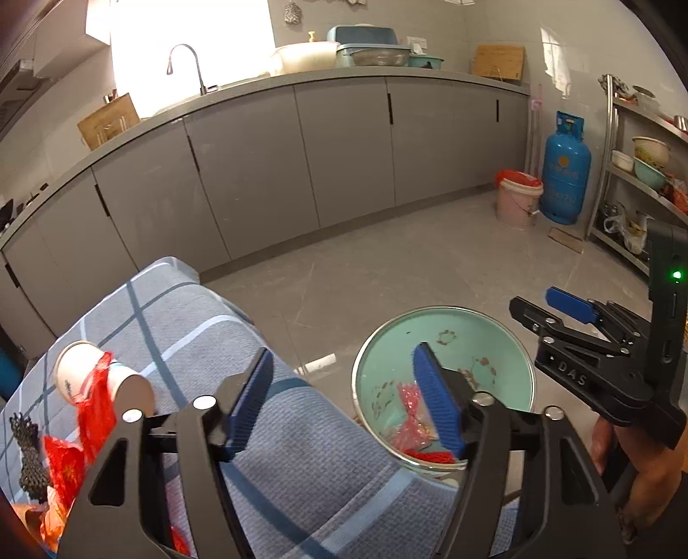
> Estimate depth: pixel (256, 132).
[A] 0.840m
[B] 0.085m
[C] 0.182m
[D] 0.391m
A
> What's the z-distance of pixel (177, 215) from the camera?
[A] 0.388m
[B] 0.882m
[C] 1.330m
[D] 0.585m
B
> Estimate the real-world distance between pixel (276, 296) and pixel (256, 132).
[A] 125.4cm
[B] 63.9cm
B
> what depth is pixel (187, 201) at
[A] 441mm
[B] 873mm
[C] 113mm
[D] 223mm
B
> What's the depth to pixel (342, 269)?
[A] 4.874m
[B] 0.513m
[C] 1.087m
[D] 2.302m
C
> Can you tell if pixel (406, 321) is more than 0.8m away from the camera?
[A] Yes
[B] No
B
